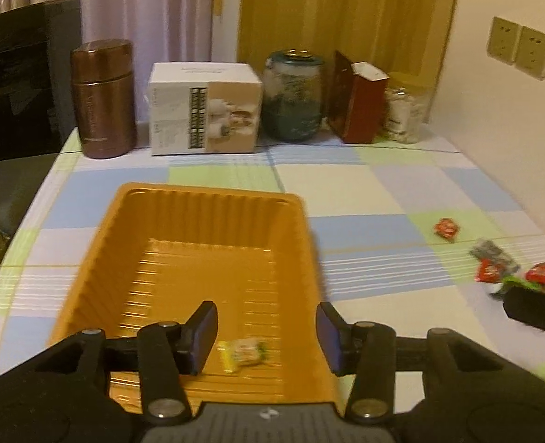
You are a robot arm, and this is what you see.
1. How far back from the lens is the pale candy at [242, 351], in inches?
About 11.5 in.
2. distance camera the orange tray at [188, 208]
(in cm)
Close to 39.3 cm.
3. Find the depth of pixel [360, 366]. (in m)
That's 0.077 m.
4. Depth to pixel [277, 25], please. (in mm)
It's roughly 616 mm from the lens.
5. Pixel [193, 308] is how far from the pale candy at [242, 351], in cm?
approx 7.6 cm
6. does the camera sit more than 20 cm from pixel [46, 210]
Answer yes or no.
yes
